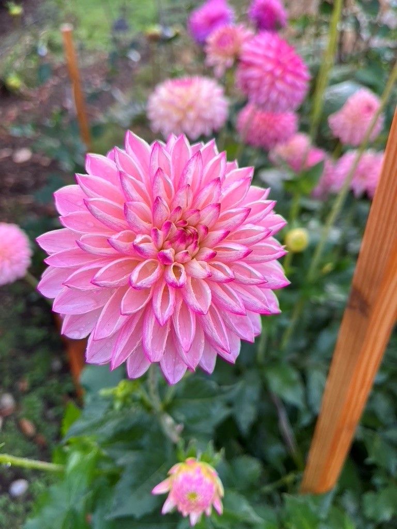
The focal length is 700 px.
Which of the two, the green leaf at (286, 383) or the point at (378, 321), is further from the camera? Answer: The green leaf at (286, 383).
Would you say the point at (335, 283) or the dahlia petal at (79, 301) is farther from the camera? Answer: The point at (335, 283).
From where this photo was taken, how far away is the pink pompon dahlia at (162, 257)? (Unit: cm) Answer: Approx. 38.5cm.
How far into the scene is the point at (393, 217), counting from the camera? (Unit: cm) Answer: Approx. 39.4cm.
